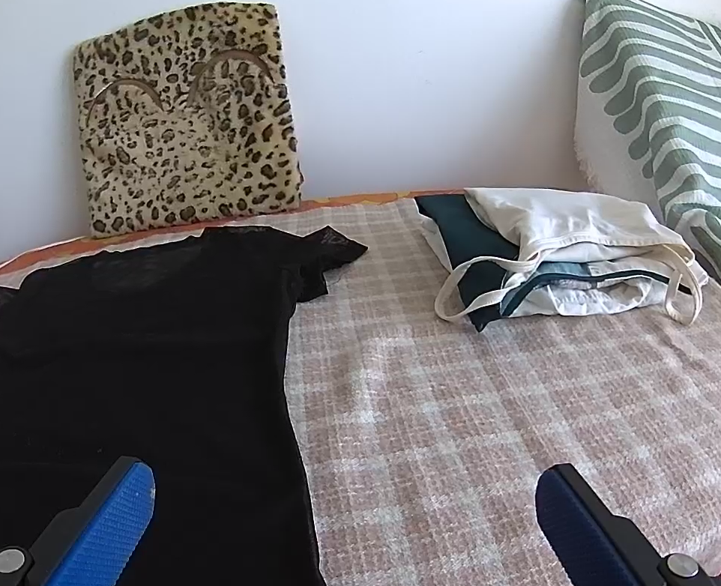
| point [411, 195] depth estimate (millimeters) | 735 |
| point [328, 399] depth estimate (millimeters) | 326 |
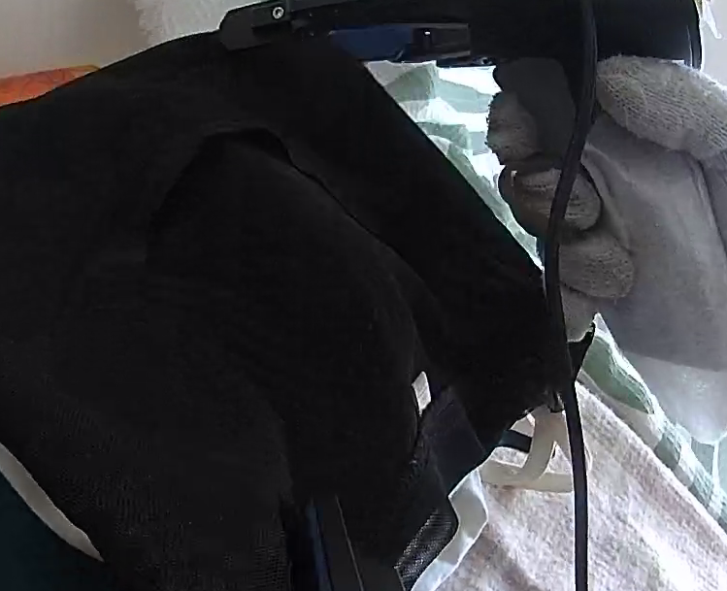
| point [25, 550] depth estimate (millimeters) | 103 |
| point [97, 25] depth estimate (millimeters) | 477 |
